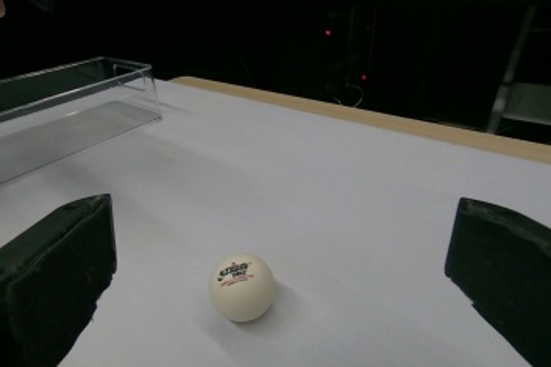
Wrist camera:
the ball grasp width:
0.04 metres
